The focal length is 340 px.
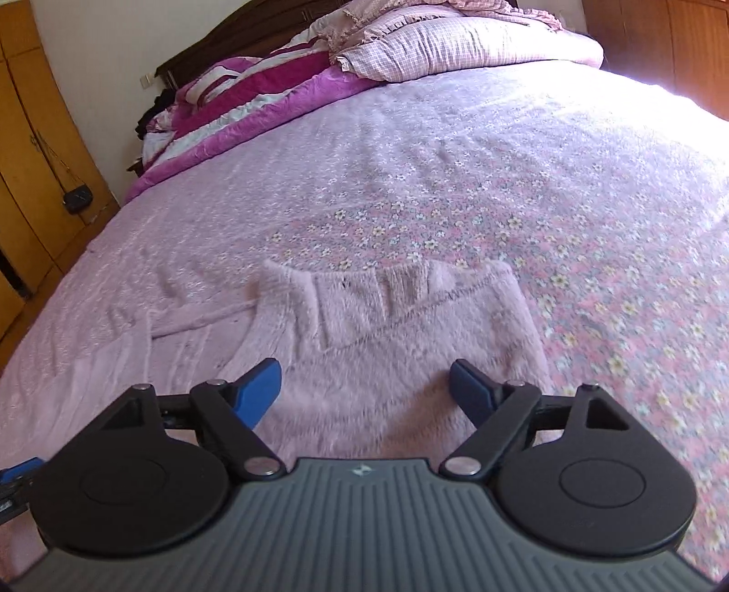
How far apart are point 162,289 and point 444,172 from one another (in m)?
0.36

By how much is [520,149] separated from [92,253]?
104.9cm

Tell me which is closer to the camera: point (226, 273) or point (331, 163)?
point (226, 273)

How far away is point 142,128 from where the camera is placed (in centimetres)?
160.0

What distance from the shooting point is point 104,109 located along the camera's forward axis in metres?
1.66

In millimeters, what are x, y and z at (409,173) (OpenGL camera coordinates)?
(52, 126, -376)

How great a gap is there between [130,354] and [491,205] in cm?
36.4

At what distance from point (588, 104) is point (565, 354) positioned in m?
0.54

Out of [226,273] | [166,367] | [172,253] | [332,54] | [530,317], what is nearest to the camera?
[530,317]

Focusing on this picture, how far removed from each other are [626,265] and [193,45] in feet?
7.23

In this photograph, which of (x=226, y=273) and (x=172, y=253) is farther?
(x=172, y=253)

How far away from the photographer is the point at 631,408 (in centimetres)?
12.2

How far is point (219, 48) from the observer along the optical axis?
1.47 meters

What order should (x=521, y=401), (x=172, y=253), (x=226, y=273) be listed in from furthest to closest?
(x=172, y=253)
(x=226, y=273)
(x=521, y=401)

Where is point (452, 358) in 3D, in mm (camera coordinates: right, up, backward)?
(45, -38, -169)

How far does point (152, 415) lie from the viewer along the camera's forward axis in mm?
68

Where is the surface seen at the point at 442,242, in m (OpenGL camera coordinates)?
(0.061, 0.033, -0.261)

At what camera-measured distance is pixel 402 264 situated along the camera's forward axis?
10.05 inches

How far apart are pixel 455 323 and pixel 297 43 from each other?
5.643 feet

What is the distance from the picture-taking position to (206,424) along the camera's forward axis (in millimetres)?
71

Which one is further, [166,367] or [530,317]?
[166,367]

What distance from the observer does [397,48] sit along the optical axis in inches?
32.65

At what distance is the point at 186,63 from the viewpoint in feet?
4.97
